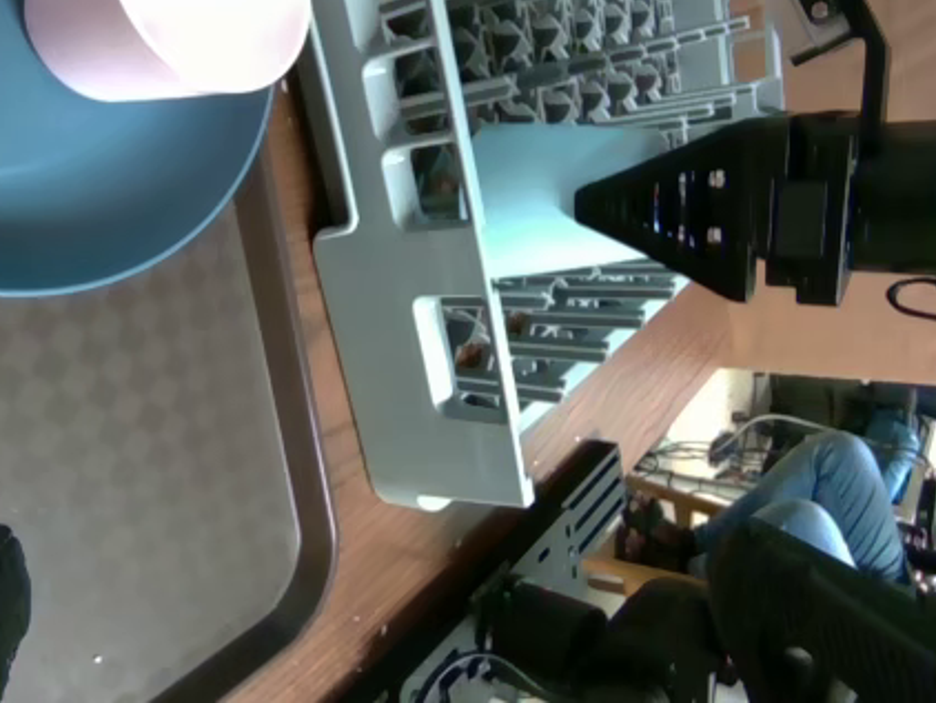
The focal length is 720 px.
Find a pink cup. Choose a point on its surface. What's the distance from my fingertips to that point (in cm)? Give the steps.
Where the fingertips would meet: at (355, 559), depth: about 9.5 cm
Pink cup: at (167, 7), depth: about 21.2 cm
Forward = object depth - fingertip depth = 21.2 - 9.5 = 11.7 cm
Right of the fingertips: about -5.7 cm
Down from the fingertips: about -12.1 cm
Distance = sqrt(forward^2 + right^2 + down^2) = sqrt(11.7^2 + (-5.7)^2 + (-12.1)^2) = 17.8 cm
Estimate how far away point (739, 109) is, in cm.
65.8
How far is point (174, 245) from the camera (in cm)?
25.9
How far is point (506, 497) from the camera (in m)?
0.35
